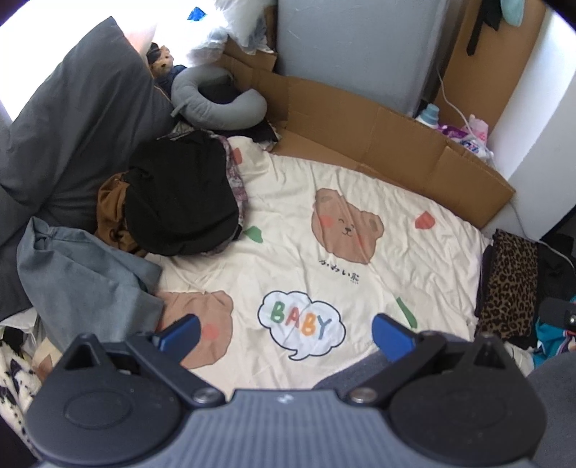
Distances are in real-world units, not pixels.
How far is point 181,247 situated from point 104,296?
19.5 centimetres

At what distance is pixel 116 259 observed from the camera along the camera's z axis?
46.9 centimetres

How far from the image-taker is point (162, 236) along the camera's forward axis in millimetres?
497

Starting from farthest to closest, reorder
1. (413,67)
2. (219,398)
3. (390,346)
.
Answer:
1. (413,67)
2. (390,346)
3. (219,398)

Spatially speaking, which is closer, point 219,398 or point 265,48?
point 219,398

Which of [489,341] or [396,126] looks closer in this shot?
[489,341]

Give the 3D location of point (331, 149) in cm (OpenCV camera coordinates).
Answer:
(13.5, -32.2, 78.4)

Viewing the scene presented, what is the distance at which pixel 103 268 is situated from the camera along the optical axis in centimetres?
45.8

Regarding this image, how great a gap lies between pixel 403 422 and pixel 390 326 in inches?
2.75

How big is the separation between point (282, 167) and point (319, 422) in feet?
2.298

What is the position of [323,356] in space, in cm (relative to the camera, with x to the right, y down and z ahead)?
(6.7, 19.5, 46.6)

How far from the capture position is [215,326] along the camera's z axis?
0.487 metres

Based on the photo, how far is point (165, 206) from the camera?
19.91 inches

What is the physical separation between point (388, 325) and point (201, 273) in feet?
1.589

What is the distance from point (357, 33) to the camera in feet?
1.554

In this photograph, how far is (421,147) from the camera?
0.595m

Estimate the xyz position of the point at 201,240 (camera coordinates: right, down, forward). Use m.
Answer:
(-0.180, -0.023, 0.530)

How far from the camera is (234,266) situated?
0.553 metres

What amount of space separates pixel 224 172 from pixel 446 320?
620mm

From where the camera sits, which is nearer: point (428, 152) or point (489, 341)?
point (489, 341)

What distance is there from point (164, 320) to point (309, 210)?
1.350ft

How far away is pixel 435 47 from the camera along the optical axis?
1.439 feet

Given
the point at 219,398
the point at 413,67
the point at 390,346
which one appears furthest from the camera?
the point at 413,67
